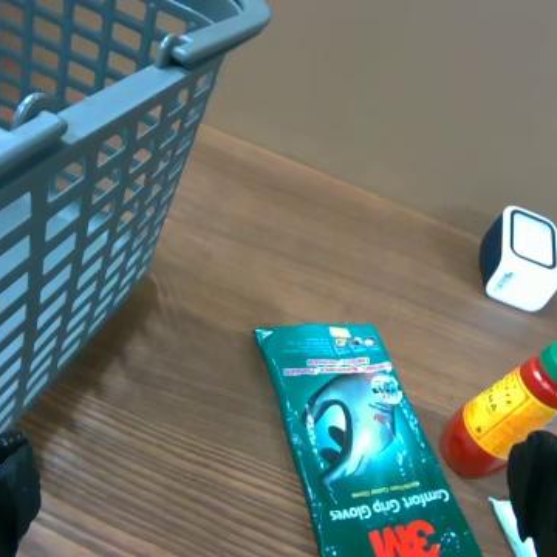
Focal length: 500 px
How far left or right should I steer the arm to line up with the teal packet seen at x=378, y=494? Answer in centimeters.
Right 7.7 cm
